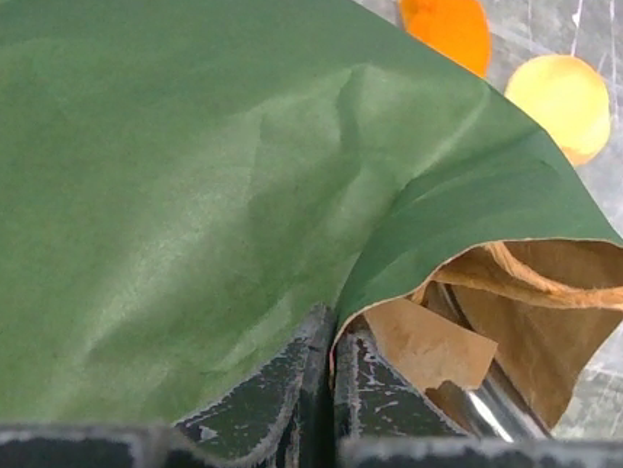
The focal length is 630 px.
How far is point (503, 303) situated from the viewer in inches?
7.64

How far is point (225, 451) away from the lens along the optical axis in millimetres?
72

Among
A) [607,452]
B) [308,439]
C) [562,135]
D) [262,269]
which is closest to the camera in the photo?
[607,452]

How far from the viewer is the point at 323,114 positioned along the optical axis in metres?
0.211

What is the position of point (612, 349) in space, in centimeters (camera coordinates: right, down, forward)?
(22.3, 8.5, 44.5)

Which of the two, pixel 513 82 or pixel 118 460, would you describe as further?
pixel 513 82

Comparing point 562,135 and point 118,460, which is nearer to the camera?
point 118,460

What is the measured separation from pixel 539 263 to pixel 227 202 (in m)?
0.104

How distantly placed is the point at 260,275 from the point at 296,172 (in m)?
0.036

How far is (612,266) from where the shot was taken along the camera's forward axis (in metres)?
0.167

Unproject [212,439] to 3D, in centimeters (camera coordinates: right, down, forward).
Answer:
(-1.2, 2.5, 7.6)

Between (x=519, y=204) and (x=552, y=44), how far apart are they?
16.88 inches

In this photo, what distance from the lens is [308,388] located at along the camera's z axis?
0.097 meters

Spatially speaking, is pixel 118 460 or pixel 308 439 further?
pixel 308 439

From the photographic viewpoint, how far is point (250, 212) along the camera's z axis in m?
0.213

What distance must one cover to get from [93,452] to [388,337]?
14.6 cm

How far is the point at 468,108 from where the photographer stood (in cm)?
19.0

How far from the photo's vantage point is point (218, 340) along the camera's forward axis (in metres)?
0.212

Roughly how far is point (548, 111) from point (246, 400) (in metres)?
0.387

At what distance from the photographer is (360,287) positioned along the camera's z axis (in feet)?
0.442

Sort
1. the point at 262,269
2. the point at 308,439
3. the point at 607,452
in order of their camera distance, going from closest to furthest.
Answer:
the point at 607,452 < the point at 308,439 < the point at 262,269

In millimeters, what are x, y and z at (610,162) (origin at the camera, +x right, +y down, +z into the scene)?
(250, -60, 503)
